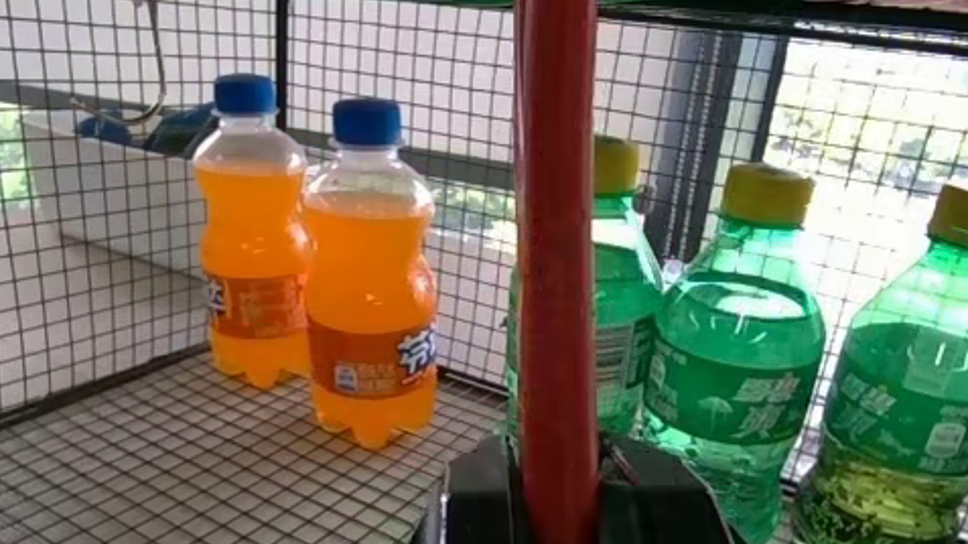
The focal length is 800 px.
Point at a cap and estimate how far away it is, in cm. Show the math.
Position in the image: (768, 195)
Opposite edges: (725, 184), (807, 207)
Span in pixels = √((807 - 725)² + (207 - 184)²) = 85 px
Real span ≈ 2.9 cm
Depth = focal length · real span / span in pixels = 800 · 2.9 / 85 = 27.3 cm
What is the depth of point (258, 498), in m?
0.35
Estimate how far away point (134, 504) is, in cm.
34.3
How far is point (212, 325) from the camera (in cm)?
43.7
